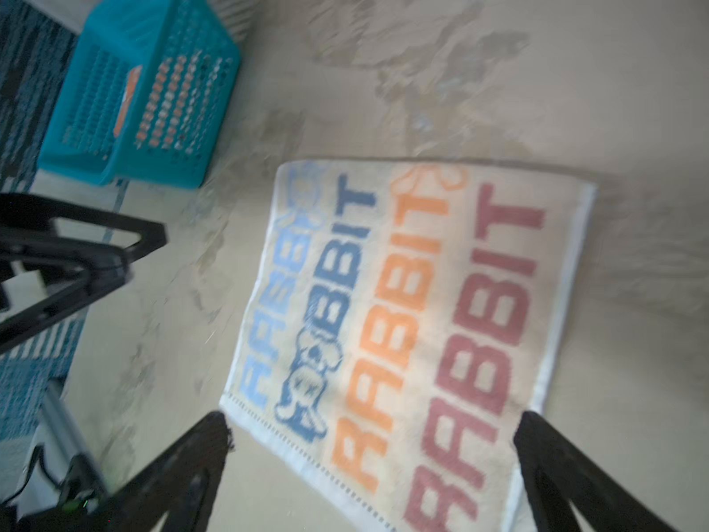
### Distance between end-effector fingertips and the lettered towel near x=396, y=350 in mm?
About 130 mm.

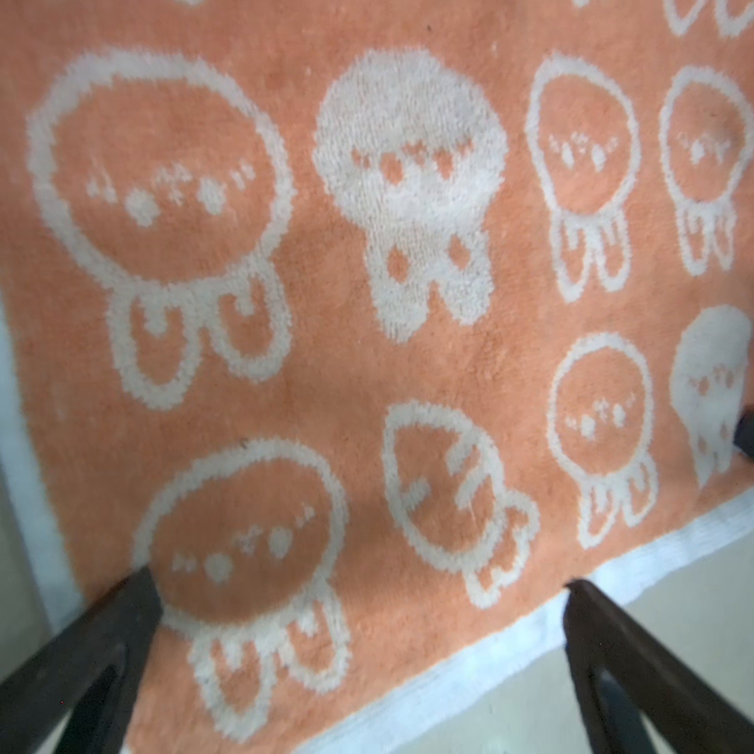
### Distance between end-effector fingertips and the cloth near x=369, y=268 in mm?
About 76 mm.

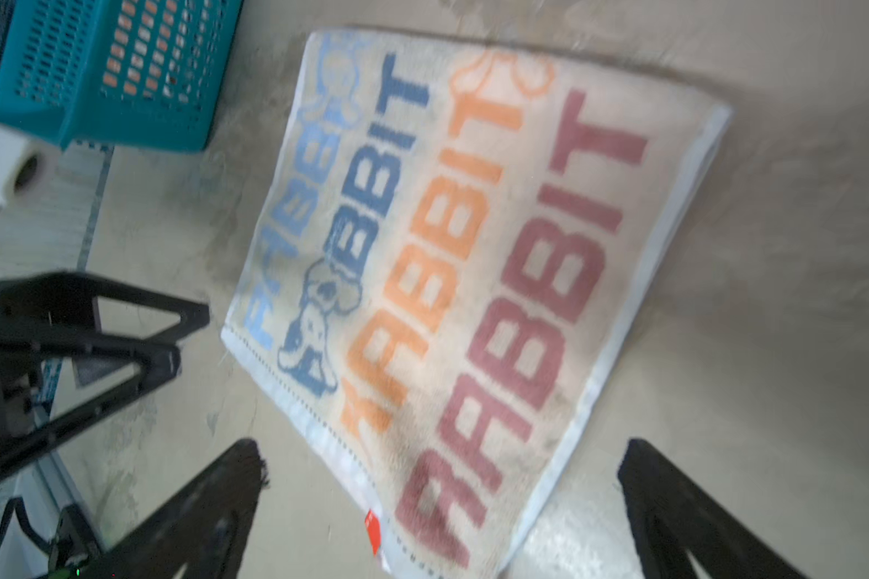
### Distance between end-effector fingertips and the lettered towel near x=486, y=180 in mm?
About 141 mm.

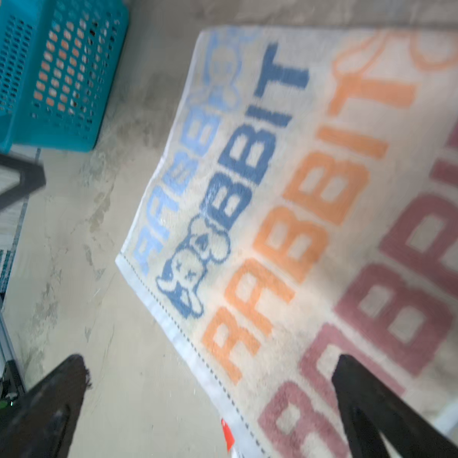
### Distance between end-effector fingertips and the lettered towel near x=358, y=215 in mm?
About 117 mm.

